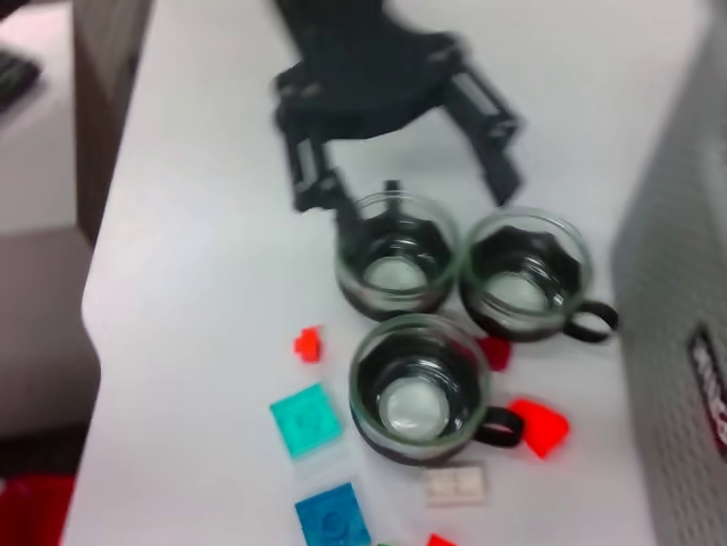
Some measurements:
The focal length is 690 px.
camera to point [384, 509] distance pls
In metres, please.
0.37
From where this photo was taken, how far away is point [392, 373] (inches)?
16
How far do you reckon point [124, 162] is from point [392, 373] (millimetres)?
253
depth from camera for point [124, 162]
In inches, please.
20
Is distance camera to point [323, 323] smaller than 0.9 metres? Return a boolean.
true
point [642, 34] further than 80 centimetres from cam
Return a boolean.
false
